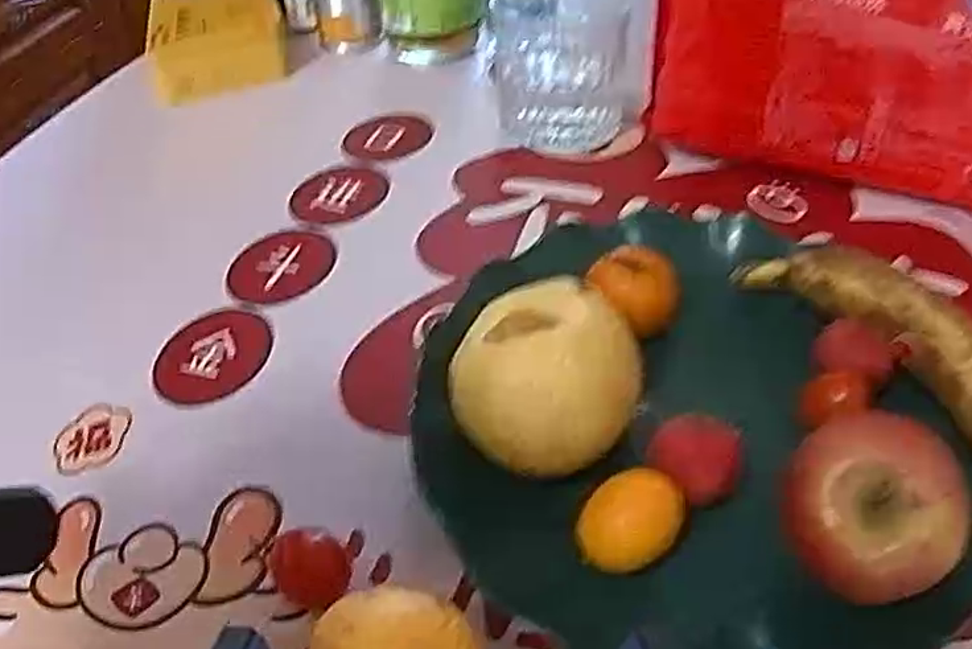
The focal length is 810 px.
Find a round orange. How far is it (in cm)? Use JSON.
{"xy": [635, 279], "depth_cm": 32.2}
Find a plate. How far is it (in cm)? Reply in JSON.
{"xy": [767, 636], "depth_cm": 24.8}
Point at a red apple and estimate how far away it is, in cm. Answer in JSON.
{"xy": [877, 493], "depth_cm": 22.4}
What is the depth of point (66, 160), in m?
0.51
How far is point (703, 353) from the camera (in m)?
0.33
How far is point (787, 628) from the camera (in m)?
0.25
